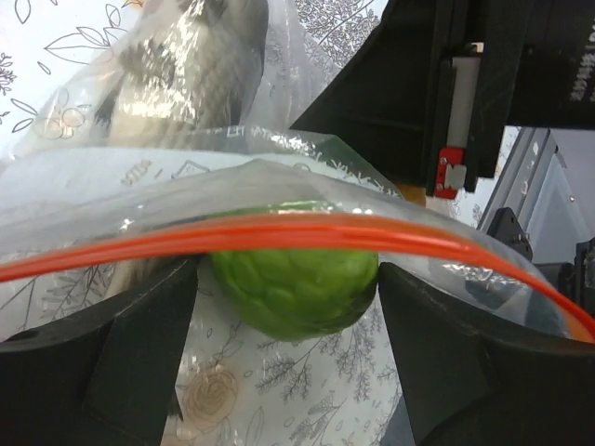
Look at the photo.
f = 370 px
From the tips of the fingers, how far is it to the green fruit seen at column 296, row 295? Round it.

0.02 metres

